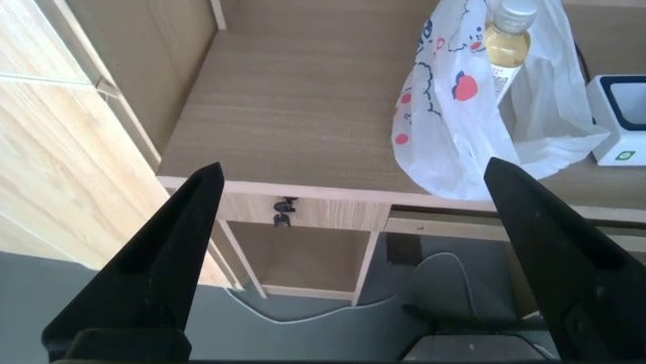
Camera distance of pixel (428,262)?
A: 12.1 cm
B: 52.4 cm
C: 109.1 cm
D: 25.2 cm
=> C: 109.1 cm
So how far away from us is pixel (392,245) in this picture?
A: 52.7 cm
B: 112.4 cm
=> B: 112.4 cm
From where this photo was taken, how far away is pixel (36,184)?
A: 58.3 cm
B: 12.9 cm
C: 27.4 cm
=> A: 58.3 cm
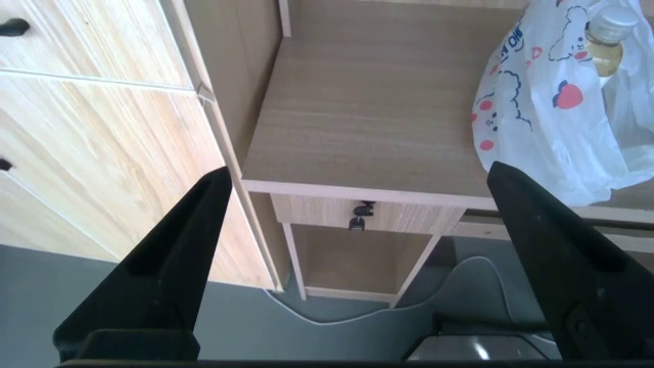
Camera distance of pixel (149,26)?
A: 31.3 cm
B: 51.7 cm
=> A: 31.3 cm
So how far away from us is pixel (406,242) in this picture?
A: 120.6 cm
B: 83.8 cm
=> B: 83.8 cm
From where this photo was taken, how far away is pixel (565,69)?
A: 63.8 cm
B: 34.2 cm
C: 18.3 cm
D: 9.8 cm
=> B: 34.2 cm
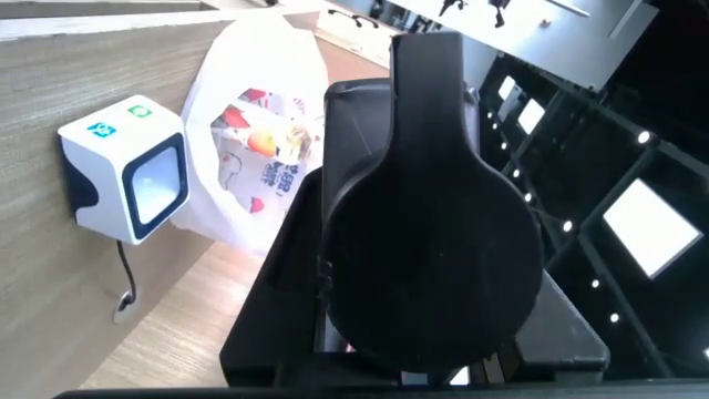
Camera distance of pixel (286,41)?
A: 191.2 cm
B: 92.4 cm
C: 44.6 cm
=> C: 44.6 cm
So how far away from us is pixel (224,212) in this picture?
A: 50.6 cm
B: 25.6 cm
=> A: 50.6 cm
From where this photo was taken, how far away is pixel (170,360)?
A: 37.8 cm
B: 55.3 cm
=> B: 55.3 cm
